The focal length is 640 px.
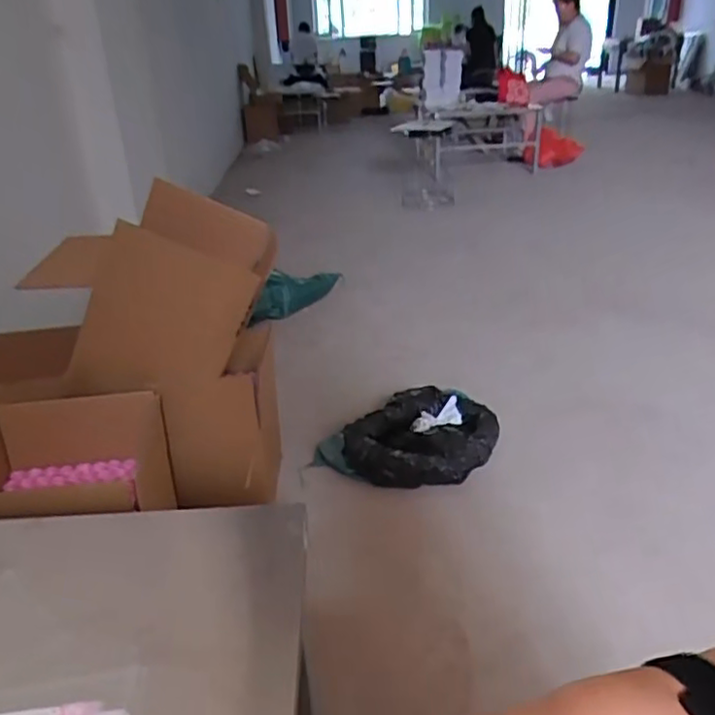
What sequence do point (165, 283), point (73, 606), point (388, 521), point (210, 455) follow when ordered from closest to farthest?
point (73, 606), point (165, 283), point (210, 455), point (388, 521)

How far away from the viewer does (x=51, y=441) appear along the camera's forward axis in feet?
4.183

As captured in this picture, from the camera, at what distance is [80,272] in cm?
121.9

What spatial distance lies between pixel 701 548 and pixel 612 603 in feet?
0.899

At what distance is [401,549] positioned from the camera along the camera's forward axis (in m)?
1.452

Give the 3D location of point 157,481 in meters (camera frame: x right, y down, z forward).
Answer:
(-0.413, 0.256, 1.331)

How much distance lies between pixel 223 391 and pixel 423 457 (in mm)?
513

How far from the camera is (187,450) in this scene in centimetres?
133.4

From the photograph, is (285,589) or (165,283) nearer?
(285,589)

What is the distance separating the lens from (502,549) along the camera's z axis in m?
1.485

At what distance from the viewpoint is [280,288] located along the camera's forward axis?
2817 mm

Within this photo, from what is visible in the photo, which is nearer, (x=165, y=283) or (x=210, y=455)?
(x=165, y=283)

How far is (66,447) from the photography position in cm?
128.6

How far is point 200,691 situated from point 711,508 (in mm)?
1429

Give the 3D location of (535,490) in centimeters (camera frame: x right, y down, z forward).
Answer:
(43.1, 32.1, 155.6)

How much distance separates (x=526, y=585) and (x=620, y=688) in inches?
50.26

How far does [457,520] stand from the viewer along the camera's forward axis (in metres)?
1.511

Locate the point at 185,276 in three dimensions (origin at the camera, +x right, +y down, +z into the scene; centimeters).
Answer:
(-32.2, -15.2, 120.2)

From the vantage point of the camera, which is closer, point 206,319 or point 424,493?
point 206,319

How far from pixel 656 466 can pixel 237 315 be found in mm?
1125

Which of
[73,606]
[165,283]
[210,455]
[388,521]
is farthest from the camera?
[388,521]

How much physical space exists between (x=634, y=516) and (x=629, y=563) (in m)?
0.128

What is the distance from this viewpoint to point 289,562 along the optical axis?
71.4 cm
